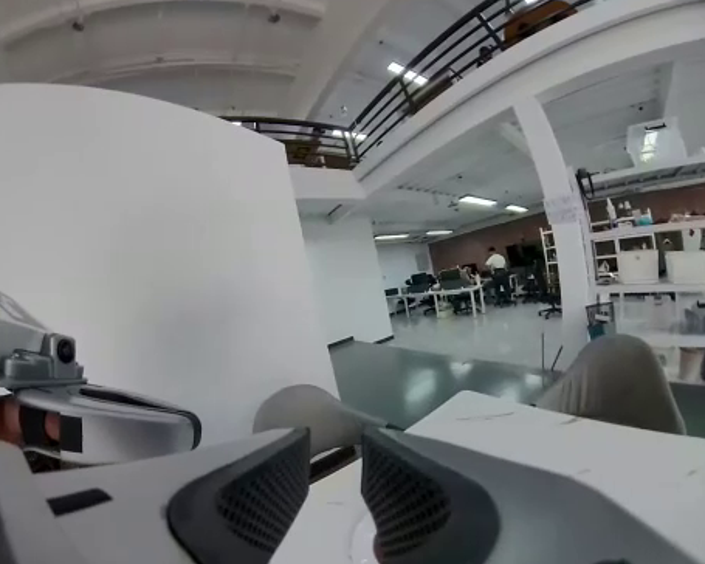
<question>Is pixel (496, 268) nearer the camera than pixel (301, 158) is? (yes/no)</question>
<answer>No</answer>
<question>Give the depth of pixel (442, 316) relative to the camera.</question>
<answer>5.9 metres</answer>
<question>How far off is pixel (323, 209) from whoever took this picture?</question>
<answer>4.3 metres</answer>
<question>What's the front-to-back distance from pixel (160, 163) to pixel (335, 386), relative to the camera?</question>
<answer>0.4 metres</answer>
